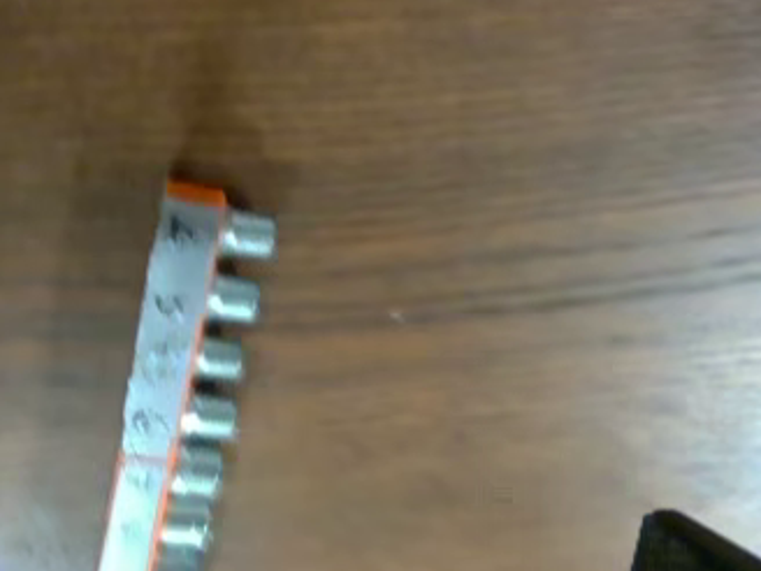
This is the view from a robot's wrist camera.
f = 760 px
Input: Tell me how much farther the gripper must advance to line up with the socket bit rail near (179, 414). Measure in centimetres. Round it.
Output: 5 centimetres
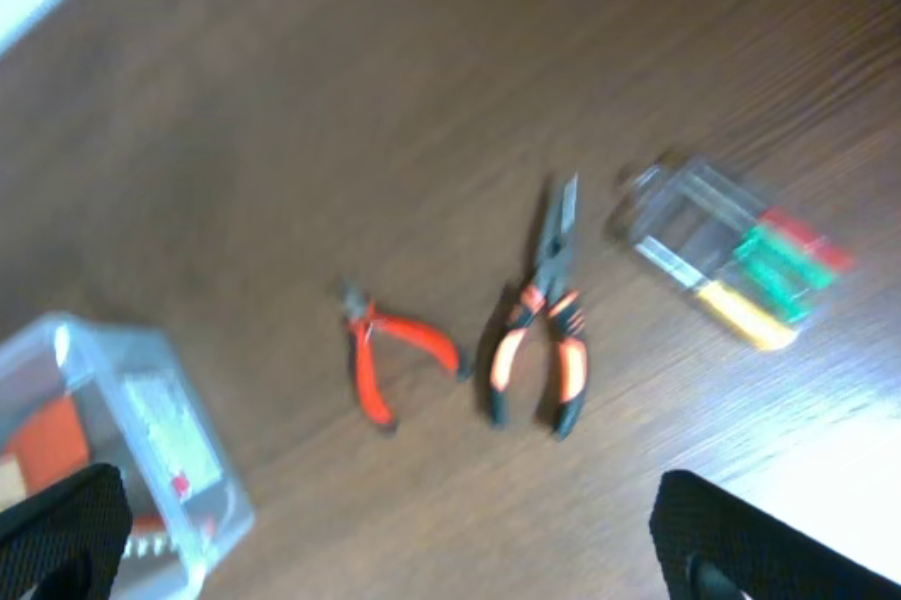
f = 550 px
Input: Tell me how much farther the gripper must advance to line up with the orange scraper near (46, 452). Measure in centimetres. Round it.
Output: 26 centimetres
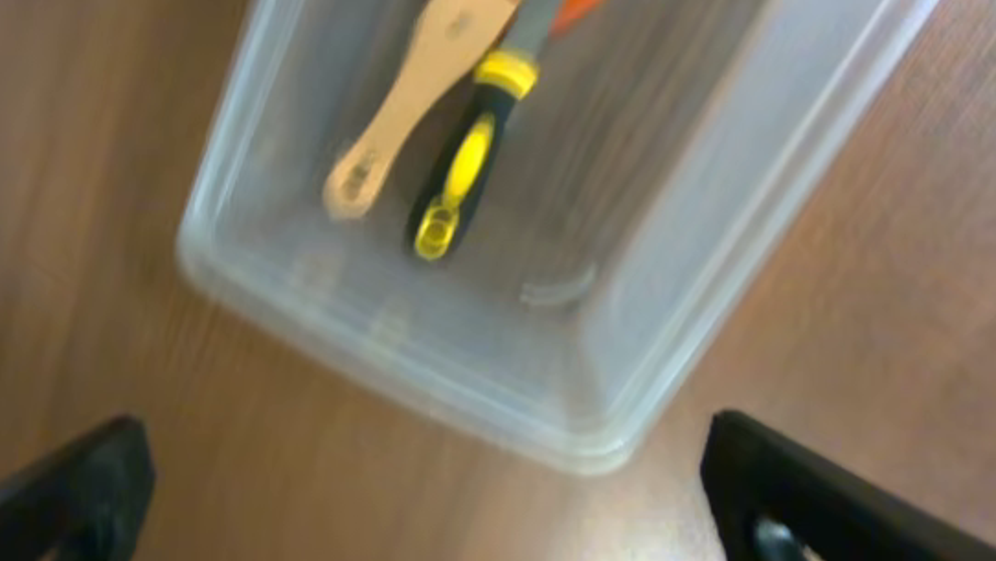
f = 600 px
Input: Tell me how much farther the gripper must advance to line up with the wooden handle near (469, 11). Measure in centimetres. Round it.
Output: 21 centimetres
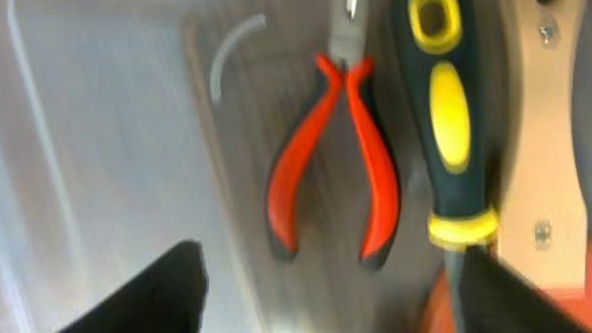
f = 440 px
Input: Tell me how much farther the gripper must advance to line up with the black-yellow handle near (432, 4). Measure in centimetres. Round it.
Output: 8 centimetres
